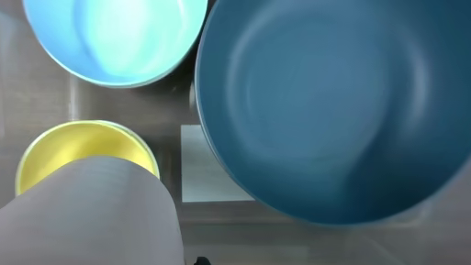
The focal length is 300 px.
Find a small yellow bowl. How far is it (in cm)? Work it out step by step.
Location: (81, 138)
Opposite edges: (20, 161), (146, 145)
Apparent size = sqrt((146 - 20)^2 + (161 - 145)^2) = 127 px
Real size ≈ 7.3 cm
Distance from the camera = focal length * real size / apparent size = 300 * 7.3 / 127 = 17.2 cm
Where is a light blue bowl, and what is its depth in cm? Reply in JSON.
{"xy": [119, 41], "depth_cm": 24.5}
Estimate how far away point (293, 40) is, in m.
0.24
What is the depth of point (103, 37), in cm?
24.4
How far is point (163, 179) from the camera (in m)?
0.28
